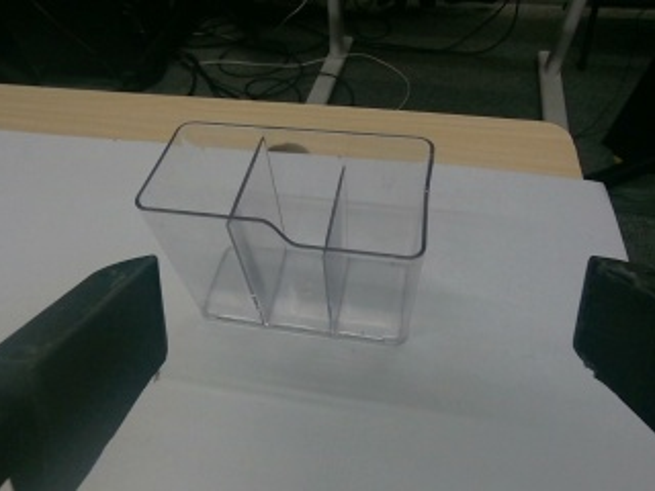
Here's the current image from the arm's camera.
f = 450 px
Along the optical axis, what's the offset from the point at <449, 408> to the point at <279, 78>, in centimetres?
From the camera, the point at <279, 78> is more distant than the point at <449, 408> by 140.1 centimeters.

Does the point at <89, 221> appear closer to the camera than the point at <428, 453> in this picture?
No.

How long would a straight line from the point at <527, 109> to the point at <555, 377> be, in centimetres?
The Euclidean distance from the point at <527, 109> to the point at <555, 377> measures 137.4 centimeters.

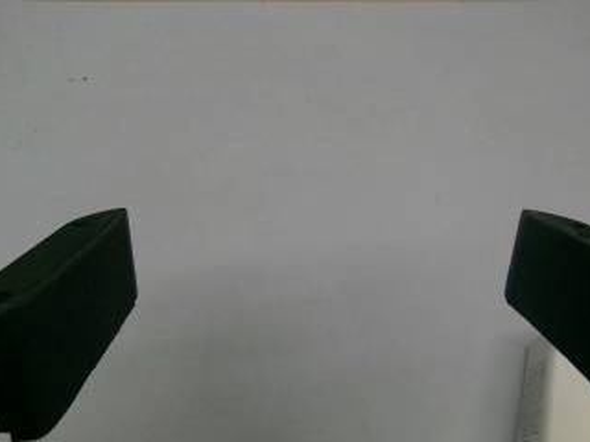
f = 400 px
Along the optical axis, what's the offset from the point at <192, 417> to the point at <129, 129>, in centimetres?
From the camera, the point at <129, 129> is more distant than the point at <192, 417> by 8.5 centimeters.

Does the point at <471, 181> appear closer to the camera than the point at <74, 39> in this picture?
Yes.

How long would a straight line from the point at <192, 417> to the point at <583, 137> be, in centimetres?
The Euclidean distance from the point at <192, 417> to the point at <583, 137> measures 30.6 centimeters.

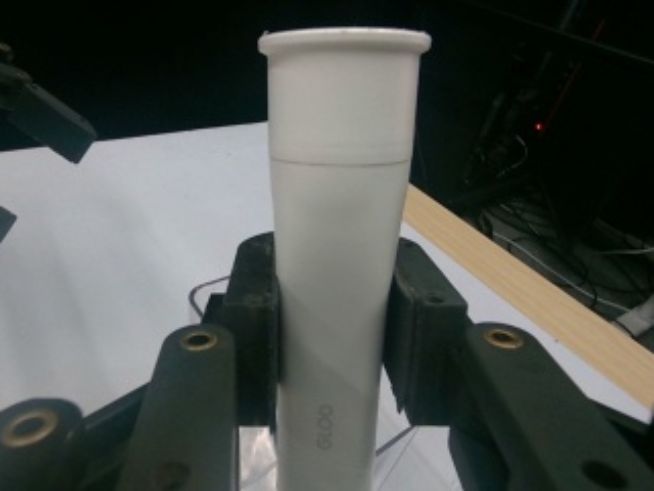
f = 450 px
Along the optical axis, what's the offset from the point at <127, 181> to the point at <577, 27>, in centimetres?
From the camera, the point at <577, 27> is more distant than the point at <127, 181> by 115.9 centimeters.

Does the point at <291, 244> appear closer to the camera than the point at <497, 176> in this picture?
Yes.

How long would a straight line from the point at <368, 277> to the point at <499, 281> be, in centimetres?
The Euclidean distance from the point at <368, 277> to the point at <499, 281> measures 38.6 centimeters.

